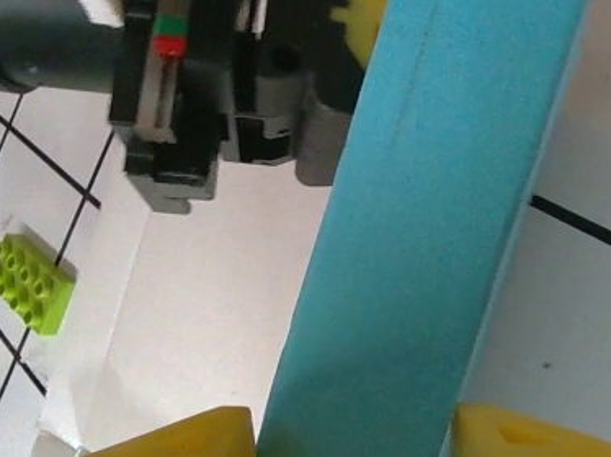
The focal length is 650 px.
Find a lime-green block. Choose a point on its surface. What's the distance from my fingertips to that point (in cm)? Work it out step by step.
Where the fingertips would meet: pixel (350, 440), depth ≈ 9.3 cm
Lime-green block: pixel (22, 276), depth ≈ 34.0 cm
Forward = object depth - fingertip depth = 34.0 - 9.3 = 24.7 cm
Right of the fingertips ≈ -16.9 cm
Down from the fingertips ≈ 0.5 cm
Distance = √(forward² + right² + down²) = √(24.7² + (-16.9)² + 0.5²) = 29.9 cm
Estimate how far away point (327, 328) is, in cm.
9.2
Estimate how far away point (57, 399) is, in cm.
32.8
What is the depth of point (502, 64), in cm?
9.2
